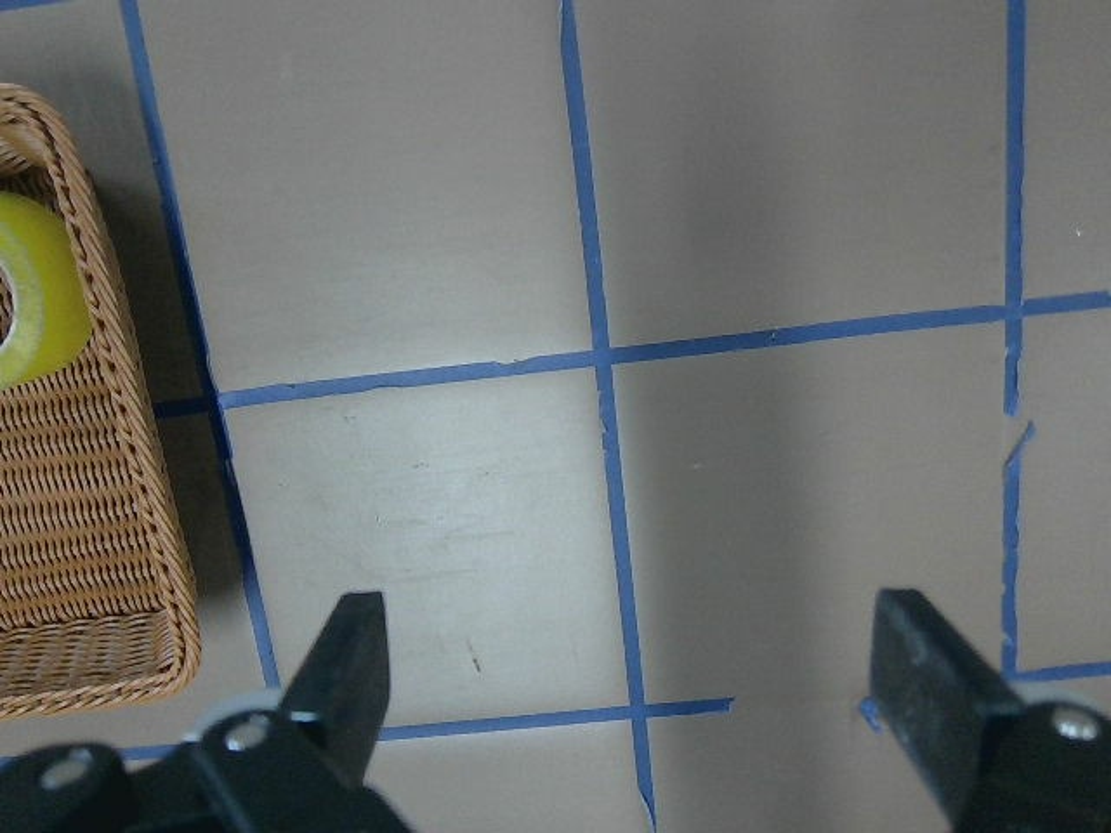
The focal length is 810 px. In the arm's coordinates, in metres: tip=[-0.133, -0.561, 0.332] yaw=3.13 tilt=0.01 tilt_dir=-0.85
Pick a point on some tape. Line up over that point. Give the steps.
Tape: pixel (52, 328)
Spot straight below the gripper: (604, 367)
Error right in the image ≈ -0.293 m
Error up in the image ≈ 0.034 m
Image right, in the arm's axes = (cos(yaw), sin(yaw)) = (cos(3.13), sin(3.13)) = (-1.000, 0.012)
Image up, in the arm's axes = (-sin(yaw), cos(yaw)) = (-0.012, -1.000)
Move = error right × image right + error up × image up = -0.293 × (-1.000, 0.012) + 0.034 × (-0.012, -1.000) = (0.293, -0.038) m
New position = tip + move = (-0.133, -0.561) + (0.293, -0.038) = (0.160, -0.599) m
Length of the move = √(0.293² + (-0.038)²) = 0.295 m
Lined up before moving (within 0.02 m)? 0.295 ≥ 0.02, so no
